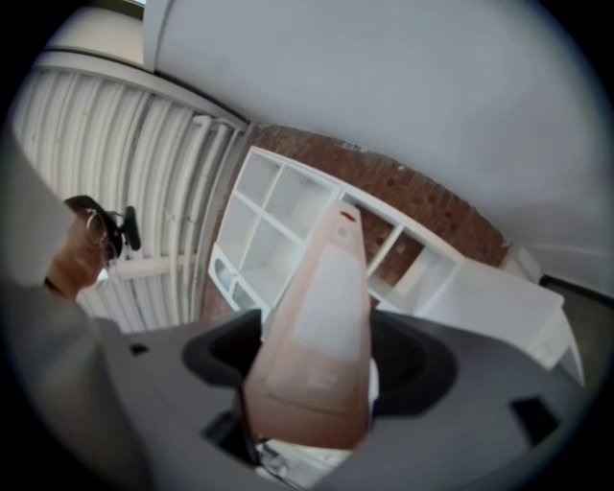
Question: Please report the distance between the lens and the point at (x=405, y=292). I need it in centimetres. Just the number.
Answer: 62.3

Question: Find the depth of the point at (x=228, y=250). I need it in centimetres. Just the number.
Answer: 96.1

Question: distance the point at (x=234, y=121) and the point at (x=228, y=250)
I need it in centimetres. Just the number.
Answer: 128.2

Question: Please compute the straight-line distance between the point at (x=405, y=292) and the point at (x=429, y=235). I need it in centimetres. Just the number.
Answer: 36.8

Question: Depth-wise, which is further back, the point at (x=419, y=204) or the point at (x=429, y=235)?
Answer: point at (x=419, y=204)

